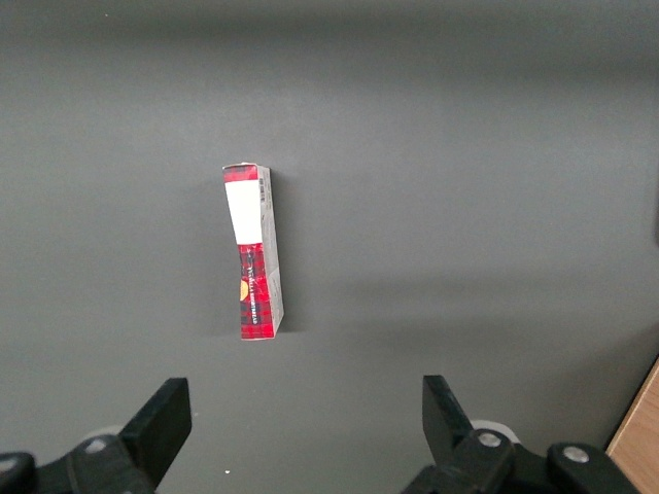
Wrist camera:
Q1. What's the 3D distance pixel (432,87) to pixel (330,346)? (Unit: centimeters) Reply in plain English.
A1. Around 36.7 centimetres.

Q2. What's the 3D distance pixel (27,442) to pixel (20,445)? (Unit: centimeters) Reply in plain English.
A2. Around 1.7 centimetres.

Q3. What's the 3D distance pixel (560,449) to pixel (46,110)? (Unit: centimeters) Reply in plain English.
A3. Around 62.2 centimetres.

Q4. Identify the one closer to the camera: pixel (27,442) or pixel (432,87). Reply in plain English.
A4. Pretty sure it's pixel (432,87).

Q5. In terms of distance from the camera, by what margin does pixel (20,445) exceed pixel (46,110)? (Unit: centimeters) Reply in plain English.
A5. Looks like 11.1 centimetres.

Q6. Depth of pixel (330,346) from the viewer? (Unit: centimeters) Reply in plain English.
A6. Roughly 56.3 centimetres from the viewpoint.

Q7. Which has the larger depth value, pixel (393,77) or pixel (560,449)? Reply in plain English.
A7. pixel (393,77)

